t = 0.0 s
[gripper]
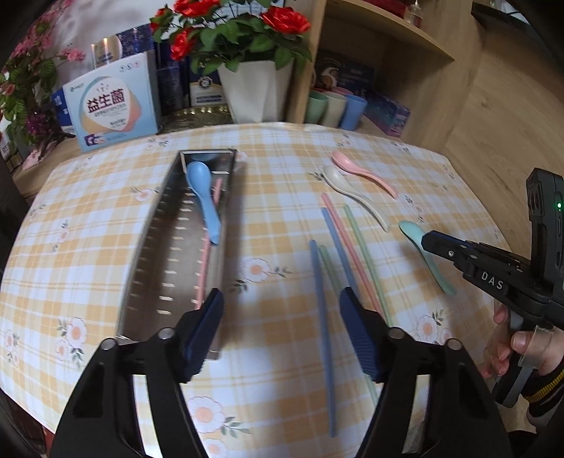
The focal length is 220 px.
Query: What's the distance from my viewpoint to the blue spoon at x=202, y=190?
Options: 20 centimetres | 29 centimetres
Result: 29 centimetres
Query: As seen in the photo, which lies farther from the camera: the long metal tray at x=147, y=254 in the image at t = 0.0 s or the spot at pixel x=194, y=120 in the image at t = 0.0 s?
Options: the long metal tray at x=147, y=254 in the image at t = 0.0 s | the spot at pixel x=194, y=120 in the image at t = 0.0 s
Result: the spot at pixel x=194, y=120 in the image at t = 0.0 s
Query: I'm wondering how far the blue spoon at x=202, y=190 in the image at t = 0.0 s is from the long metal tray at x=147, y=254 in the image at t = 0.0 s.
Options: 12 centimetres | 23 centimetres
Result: 12 centimetres
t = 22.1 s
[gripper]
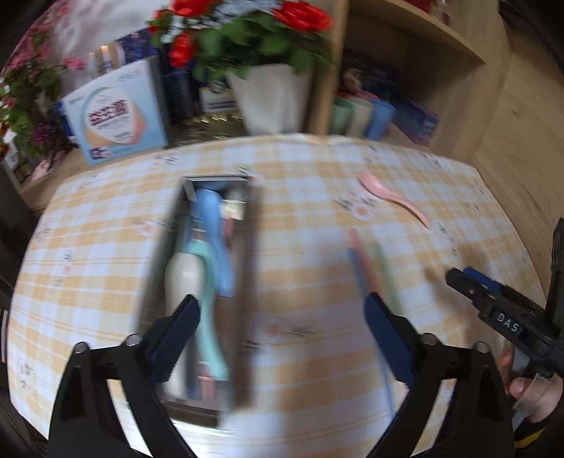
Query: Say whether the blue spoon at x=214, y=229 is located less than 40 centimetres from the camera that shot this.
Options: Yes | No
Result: Yes
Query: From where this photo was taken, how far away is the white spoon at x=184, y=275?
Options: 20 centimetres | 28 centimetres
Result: 20 centimetres
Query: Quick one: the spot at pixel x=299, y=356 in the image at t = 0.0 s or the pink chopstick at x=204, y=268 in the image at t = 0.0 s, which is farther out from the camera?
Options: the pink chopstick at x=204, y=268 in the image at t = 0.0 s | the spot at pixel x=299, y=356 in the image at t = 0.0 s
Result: the pink chopstick at x=204, y=268 in the image at t = 0.0 s
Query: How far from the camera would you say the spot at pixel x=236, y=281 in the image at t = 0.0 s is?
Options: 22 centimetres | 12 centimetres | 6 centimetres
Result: 22 centimetres
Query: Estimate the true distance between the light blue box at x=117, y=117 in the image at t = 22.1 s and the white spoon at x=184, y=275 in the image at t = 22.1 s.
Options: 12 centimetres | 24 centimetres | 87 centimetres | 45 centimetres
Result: 45 centimetres
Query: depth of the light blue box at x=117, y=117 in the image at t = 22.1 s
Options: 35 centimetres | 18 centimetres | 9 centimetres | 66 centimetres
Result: 35 centimetres
